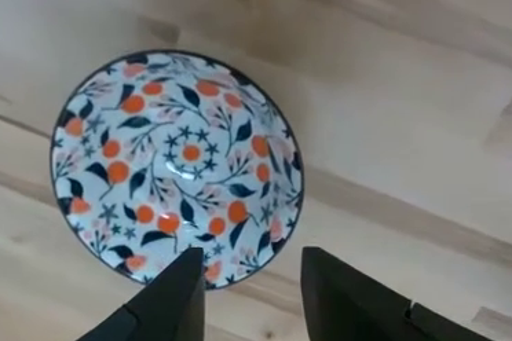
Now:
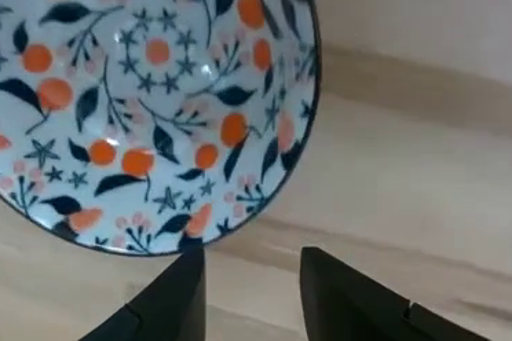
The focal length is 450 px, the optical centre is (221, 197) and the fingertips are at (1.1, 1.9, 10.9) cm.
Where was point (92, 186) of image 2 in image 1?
[139, 238]
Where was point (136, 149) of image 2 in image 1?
[168, 213]
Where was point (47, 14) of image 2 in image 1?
[123, 122]
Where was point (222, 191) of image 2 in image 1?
[229, 255]
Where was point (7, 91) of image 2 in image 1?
[92, 171]
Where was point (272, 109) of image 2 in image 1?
[266, 210]
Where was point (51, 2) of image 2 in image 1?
[128, 116]
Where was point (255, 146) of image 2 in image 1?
[253, 229]
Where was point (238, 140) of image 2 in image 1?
[241, 220]
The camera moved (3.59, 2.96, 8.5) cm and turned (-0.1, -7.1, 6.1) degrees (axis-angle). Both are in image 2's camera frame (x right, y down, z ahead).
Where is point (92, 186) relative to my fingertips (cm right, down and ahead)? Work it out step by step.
Same point in image 1: (139, 238)
Lens distortion: small
Without the rotation = (139, 238) rotated by (0.1, 7.1, -6.1) degrees = (200, 242)
Disparity in x = 200 - 92 = 108 px
Pixels from centre = 200 - 221 = -21 px
Depth = (focal length * move right - pixels from centre * move ahead) / disparity = (450 * 3.59 - (-21) * 8.5) / 108 = (1615.5 - (-178.5)) / 108 = 1794 / 108 = 16.6 cm
Right of the camera = (x - centre x) * depth / focal length = (92 - 221) * 16.6 / 450 = -4.8 cm
Down from the camera = (y - centre y) * depth / focal length = (186 - 197) * 16.6 / 450 = -0.4 cm
Offset = (right, down, depth) - fingertips = (-4.8, -0.4, 16.6) - (1.1, 1.9, 10.9) = (-5.9, -2.3, 5.7) cm
Between the fingers? no
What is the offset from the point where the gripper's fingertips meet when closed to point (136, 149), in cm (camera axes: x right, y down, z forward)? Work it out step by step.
Same point in image 1: (168, 213)
Lens distortion: small
Without the rotation = (168, 213) rotated by (0.1, 7.1, -6.1) degrees = (226, 215)
Disparity in x = 226 - 136 = 90 px
Pixels from centre = 226 - 221 = 5 px
Depth = (focal length * move right - pixels from centre * move ahead) / disparity = (450 * 3.59 - 5 * 8.5) / 90 = (1615.5 - 42.5) / 90 = 1573 / 90 = 17.5 cm
Right of the camera = (x - centre x) * depth / focal length = (136 - 221) * 17.5 / 450 = -3.3 cm
Down from the camera = (y - centre y) * depth / focal length = (149 - 197) * 17.5 / 450 = -1.9 cm
Offset = (right, down, depth) - fingertips = (-3.3, -1.9, 17.5) - (1.1, 1.9, 10.9) = (-4.4, -3.8, 6.6) cm
Between the fingers? no
